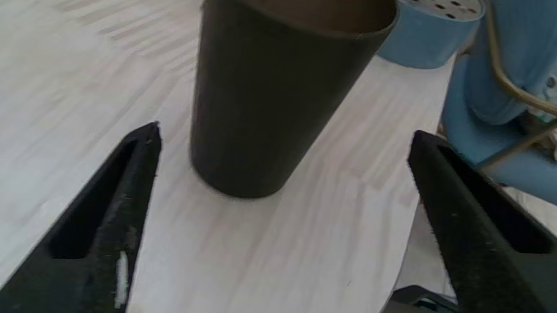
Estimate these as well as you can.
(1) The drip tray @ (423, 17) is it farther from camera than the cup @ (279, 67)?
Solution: Yes
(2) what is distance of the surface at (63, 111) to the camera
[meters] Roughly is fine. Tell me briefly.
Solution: Along the camera's viewing axis, the surface at (63, 111) is 0.24 m out.
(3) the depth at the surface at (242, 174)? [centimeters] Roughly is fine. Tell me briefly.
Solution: The distance from the camera to the surface at (242, 174) is 21 cm.
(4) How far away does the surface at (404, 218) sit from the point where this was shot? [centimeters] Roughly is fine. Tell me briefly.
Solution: The surface at (404, 218) is at a depth of 26 cm.
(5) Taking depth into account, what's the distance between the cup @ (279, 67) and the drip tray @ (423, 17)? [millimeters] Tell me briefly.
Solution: The 3D distance between the cup @ (279, 67) and the drip tray @ (423, 17) comes to 227 mm.
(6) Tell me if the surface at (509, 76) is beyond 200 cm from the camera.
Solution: No
